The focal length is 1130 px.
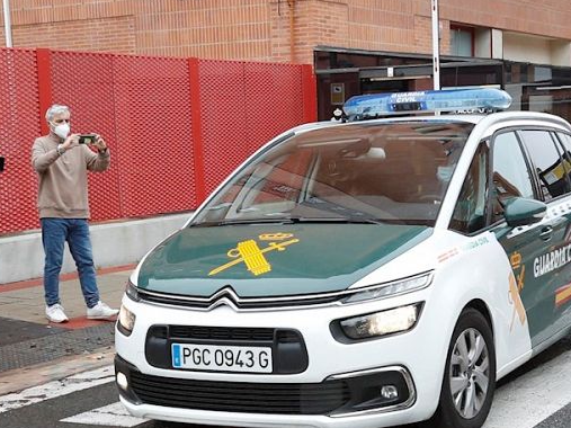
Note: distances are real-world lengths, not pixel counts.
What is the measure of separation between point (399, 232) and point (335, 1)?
1144cm

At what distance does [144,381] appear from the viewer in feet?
19.2

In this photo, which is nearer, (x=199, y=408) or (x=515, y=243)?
(x=199, y=408)

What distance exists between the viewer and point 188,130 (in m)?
15.5

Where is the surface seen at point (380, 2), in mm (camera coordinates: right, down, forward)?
(1515, -3380, 18316)

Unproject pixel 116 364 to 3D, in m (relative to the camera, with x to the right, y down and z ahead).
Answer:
(-0.92, 0.82, 6.10)

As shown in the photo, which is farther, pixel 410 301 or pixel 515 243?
pixel 515 243

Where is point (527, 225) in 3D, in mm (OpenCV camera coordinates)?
(1489, 75, 6995)

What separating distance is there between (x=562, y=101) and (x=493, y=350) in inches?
747

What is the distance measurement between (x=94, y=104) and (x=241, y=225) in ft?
24.9

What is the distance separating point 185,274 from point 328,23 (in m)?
11.6

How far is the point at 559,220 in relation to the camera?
7582 mm

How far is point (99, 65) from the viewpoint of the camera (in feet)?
45.5

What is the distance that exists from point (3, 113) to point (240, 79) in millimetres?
4365

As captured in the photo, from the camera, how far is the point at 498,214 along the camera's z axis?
22.1 feet

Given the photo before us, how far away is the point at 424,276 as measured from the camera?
576cm

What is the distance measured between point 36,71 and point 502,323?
26.5 ft

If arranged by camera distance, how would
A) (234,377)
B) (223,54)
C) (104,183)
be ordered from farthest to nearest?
(223,54), (104,183), (234,377)

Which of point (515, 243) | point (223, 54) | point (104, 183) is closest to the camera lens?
point (515, 243)

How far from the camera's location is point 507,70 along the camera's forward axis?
69.5 feet

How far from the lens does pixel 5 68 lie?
12.7 metres

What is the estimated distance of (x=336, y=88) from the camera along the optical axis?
1742 centimetres

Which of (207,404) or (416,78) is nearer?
(207,404)
